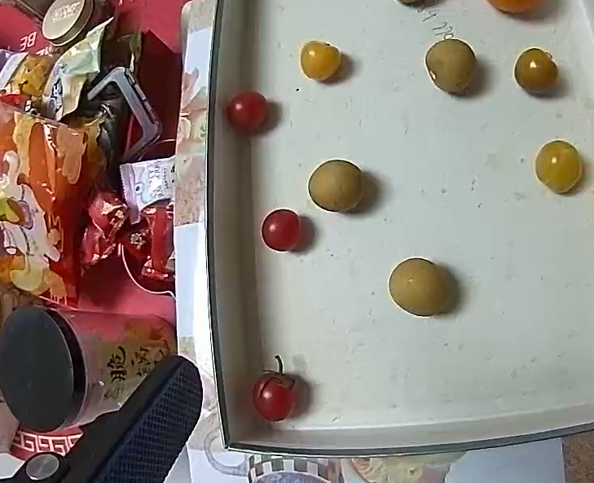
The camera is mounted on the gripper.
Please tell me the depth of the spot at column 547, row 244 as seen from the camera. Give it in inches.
Roughly 8.6 in.
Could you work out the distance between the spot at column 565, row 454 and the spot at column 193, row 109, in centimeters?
Roughly 28.0 cm.
